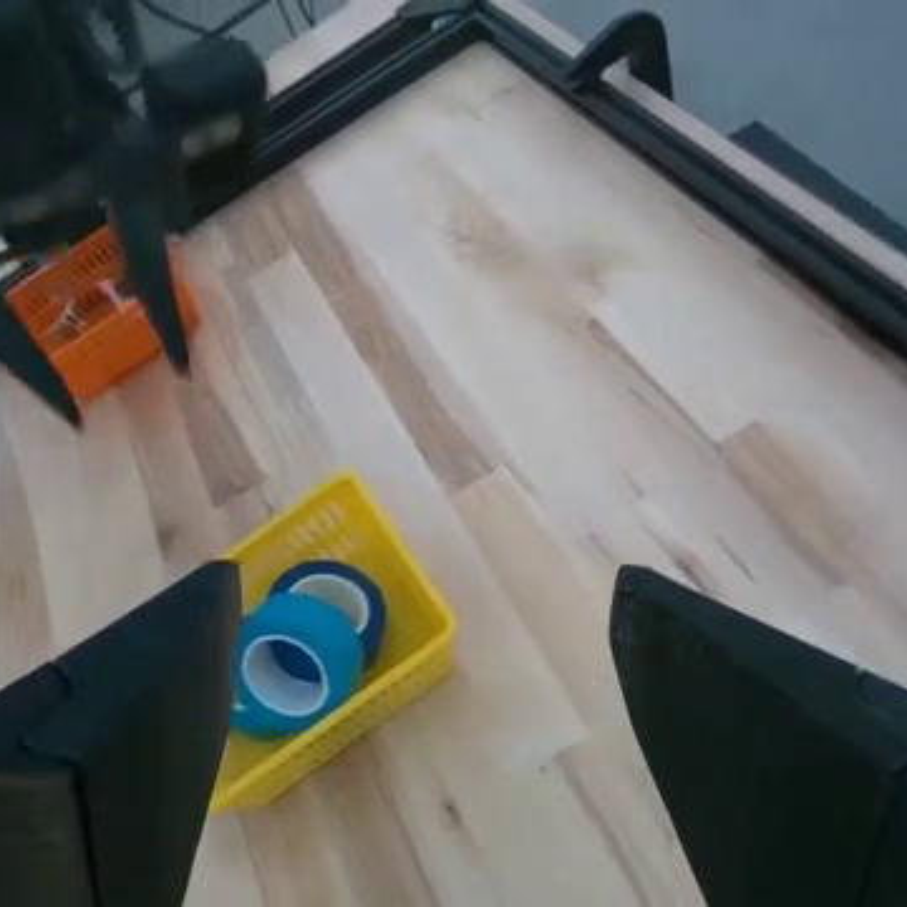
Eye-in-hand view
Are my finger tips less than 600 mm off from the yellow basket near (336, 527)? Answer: Yes
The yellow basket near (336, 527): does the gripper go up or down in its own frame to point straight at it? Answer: Down
